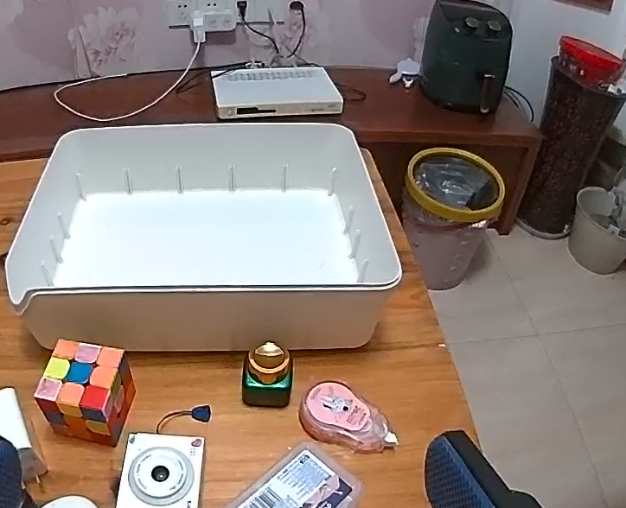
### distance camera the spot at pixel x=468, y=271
approx. 1421 millimetres

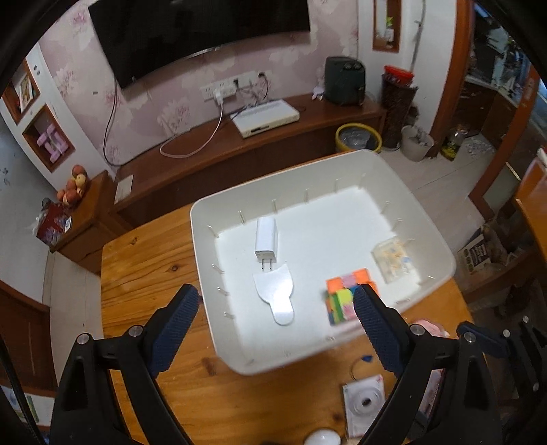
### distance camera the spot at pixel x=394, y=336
approx. 65 millimetres

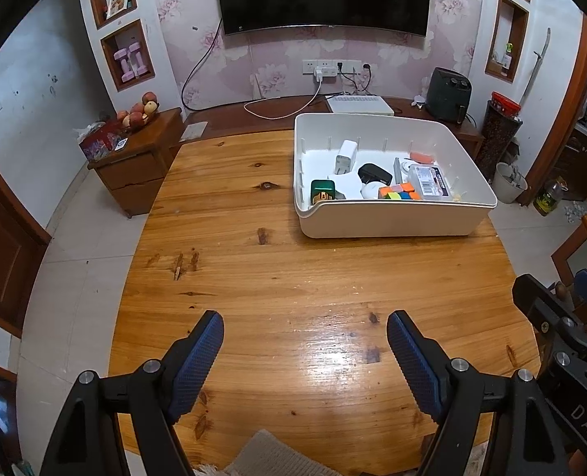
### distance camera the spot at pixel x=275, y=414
approx. 218 millimetres

